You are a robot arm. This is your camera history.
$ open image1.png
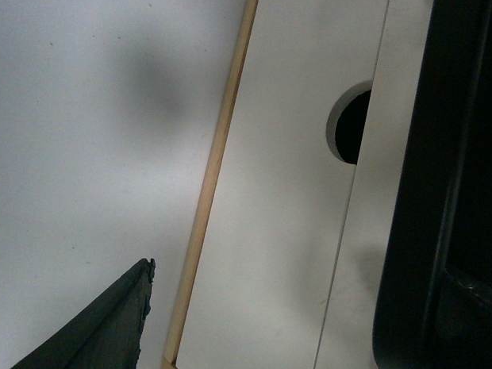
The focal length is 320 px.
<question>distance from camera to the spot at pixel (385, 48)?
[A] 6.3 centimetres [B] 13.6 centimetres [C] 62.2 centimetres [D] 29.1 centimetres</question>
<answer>B</answer>
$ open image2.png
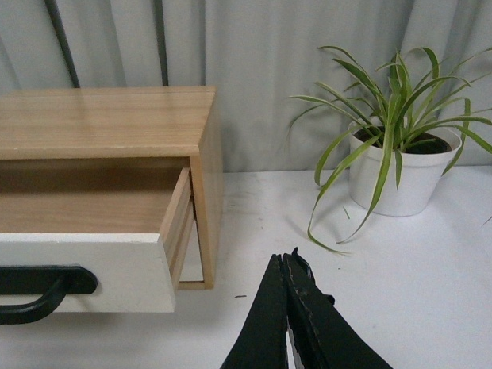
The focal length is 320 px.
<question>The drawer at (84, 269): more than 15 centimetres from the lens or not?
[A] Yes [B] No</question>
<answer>A</answer>
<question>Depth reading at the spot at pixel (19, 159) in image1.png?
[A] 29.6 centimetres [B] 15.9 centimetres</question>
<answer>B</answer>
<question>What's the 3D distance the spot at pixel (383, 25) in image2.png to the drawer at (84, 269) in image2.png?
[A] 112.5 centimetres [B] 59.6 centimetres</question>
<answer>B</answer>
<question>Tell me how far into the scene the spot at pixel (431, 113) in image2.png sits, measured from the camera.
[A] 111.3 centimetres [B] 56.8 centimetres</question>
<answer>B</answer>
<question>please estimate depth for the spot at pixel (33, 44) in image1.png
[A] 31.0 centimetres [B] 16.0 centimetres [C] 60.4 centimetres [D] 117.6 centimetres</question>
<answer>B</answer>
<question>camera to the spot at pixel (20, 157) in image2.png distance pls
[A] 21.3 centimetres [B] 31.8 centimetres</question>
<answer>B</answer>
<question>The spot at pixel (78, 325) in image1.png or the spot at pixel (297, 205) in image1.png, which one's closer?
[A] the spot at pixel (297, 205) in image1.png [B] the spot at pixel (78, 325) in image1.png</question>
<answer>B</answer>
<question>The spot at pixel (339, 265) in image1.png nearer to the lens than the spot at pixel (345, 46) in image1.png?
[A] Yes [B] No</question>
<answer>A</answer>
